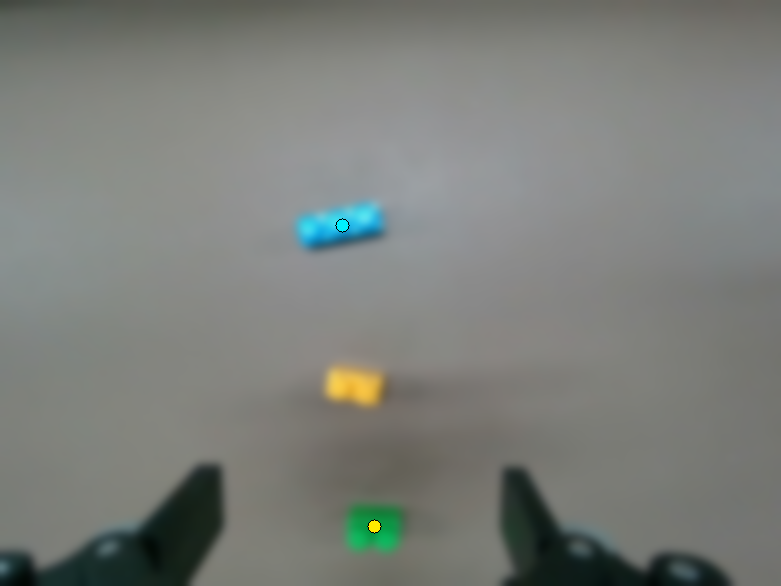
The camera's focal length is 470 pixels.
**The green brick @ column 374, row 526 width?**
about 63 mm

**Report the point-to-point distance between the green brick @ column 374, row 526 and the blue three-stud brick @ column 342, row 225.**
about 353 mm

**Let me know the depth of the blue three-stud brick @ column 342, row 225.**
about 534 mm

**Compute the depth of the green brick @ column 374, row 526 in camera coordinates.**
about 553 mm

